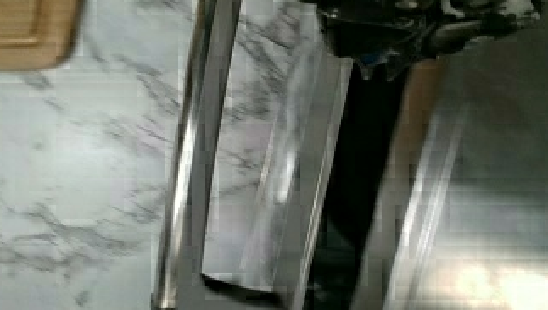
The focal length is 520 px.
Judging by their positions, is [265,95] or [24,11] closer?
[24,11]

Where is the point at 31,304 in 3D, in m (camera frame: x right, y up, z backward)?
(-0.185, -0.114, -0.404)

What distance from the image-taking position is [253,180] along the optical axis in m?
0.42

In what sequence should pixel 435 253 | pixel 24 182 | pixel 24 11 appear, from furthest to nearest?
pixel 24 182, pixel 24 11, pixel 435 253

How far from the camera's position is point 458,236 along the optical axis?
0.756ft

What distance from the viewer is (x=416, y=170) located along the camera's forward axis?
0.23 metres

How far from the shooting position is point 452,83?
223 mm

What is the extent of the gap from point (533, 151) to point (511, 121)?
1.8cm

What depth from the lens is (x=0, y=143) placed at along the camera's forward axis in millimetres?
391

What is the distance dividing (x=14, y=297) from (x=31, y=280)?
0.02 meters

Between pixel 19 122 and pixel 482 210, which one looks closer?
pixel 482 210

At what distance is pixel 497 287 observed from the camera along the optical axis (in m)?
0.24

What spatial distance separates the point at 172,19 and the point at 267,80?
0.09m

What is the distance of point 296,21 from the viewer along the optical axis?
416 millimetres

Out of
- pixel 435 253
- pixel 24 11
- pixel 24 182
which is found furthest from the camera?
pixel 24 182

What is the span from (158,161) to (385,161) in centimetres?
22.0

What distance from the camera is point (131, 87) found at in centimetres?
40.1

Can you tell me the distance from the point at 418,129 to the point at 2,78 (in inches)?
12.15

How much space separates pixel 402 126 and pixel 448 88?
0.03 metres

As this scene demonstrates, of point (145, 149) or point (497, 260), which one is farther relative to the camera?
point (145, 149)

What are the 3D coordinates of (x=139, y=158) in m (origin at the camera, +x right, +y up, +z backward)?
(-0.103, -0.003, -0.407)

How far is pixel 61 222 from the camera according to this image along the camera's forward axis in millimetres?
402

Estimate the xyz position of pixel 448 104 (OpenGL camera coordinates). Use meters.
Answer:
(0.075, 0.022, -0.224)
